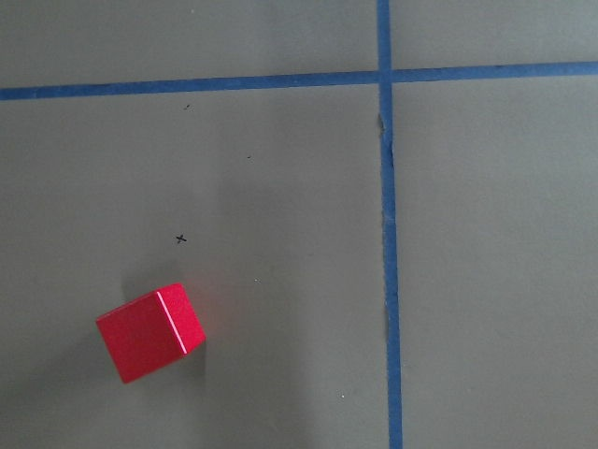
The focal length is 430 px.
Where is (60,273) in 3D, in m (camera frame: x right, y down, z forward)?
(-0.194, 0.041, 0.349)

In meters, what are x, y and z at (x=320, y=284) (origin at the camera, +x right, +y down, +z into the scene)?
(0.016, 0.048, 0.335)

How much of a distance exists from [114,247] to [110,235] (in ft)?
0.034

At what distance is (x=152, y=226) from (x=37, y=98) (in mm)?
144

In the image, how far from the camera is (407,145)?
0.334 m

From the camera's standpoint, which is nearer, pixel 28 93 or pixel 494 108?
pixel 494 108

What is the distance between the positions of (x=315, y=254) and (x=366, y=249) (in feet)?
0.131

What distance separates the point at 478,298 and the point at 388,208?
9.7 cm

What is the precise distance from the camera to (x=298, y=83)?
340 millimetres

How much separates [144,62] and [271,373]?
0.879ft

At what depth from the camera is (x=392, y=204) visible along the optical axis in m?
0.333

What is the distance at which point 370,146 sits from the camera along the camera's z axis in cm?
33.6

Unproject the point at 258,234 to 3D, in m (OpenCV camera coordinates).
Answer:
(-0.033, 0.009, 0.339)

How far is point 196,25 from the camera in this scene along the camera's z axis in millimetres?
347

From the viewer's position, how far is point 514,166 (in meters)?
0.328

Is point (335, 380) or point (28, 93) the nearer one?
point (335, 380)

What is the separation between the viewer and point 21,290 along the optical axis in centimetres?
35.0

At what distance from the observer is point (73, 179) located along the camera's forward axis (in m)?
0.350

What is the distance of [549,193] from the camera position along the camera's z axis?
32.6 cm

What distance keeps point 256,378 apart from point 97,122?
0.241 meters

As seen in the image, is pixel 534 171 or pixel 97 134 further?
pixel 97 134
